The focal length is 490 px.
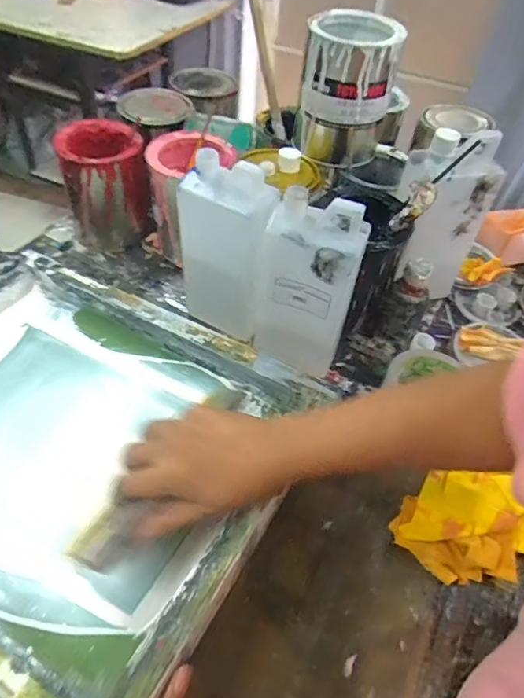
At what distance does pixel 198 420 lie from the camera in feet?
1.341

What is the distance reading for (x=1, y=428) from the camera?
0.516m

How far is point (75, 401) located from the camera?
53.9 cm

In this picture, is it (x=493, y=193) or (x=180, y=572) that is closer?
(x=180, y=572)

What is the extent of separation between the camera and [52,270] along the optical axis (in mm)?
618

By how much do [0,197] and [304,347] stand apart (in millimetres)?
2162

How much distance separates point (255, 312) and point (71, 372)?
22.0 centimetres

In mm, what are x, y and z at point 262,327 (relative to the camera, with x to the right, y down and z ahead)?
(0, -25, 566)

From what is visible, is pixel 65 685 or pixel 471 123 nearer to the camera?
pixel 65 685

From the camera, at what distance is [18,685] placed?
1.090 ft

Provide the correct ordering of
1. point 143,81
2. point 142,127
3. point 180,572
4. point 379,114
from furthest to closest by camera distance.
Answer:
point 143,81
point 142,127
point 379,114
point 180,572

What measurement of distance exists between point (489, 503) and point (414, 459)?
12.3 centimetres

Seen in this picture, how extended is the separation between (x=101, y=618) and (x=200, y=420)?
0.175 m

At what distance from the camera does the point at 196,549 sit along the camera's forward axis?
1.410ft

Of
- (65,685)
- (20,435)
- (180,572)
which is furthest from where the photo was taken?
(20,435)

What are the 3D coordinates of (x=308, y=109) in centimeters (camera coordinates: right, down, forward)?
(5.5, -28.2, 57.7)

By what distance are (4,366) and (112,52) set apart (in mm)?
1188

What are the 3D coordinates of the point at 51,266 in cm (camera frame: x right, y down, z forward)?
(-26.6, -10.5, 62.1)

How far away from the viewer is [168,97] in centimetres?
71.6

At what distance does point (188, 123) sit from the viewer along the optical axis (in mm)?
673

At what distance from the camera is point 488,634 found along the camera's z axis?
424 millimetres

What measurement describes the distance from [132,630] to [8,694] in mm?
91

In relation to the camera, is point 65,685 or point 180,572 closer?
point 65,685
